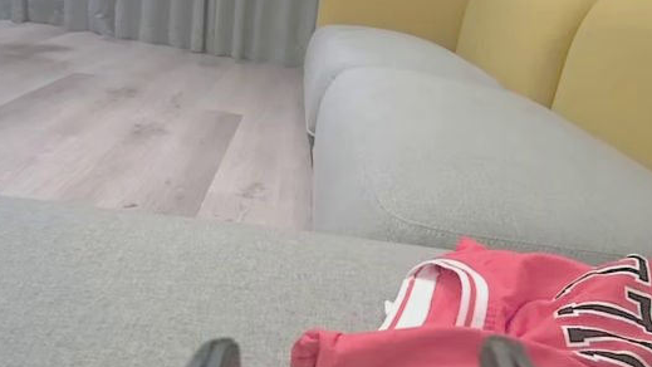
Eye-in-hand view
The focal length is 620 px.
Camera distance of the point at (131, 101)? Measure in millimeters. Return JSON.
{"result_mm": 2388}

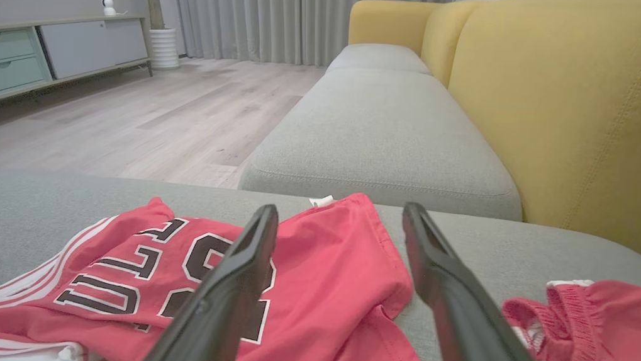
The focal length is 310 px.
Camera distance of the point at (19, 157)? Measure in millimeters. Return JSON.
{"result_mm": 1391}

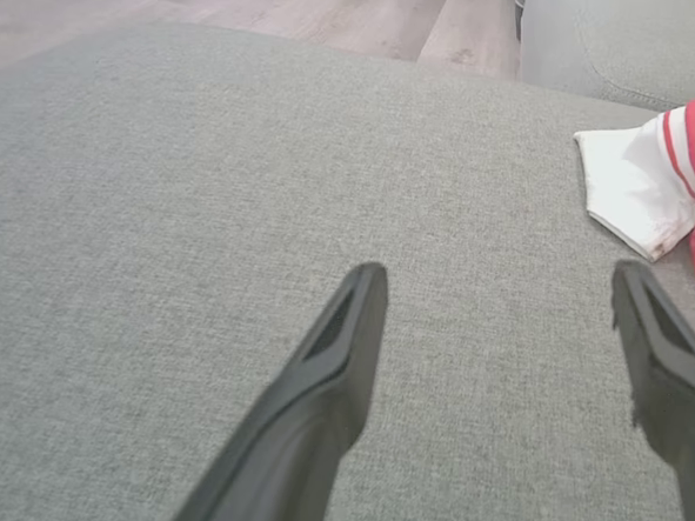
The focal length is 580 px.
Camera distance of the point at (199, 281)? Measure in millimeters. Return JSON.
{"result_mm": 249}

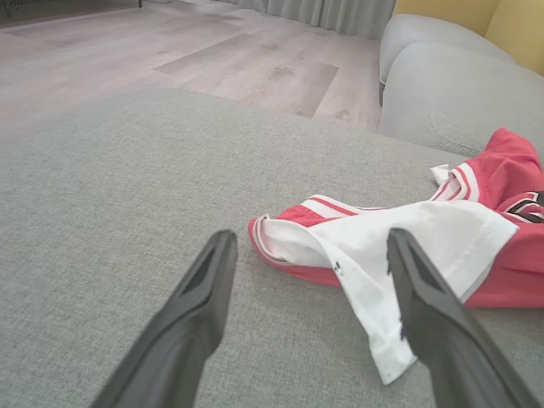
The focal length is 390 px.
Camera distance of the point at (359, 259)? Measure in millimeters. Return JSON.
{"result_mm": 226}

